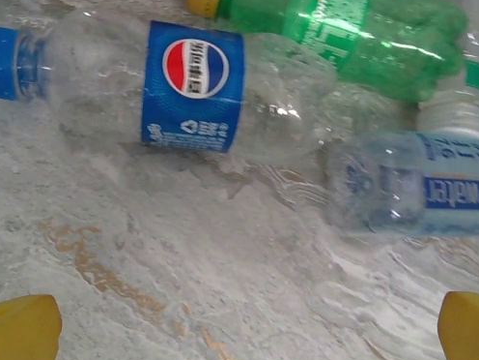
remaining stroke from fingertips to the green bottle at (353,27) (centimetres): 14
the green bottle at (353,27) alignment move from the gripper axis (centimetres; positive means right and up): (+6, +6)
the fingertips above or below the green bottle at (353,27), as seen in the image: below
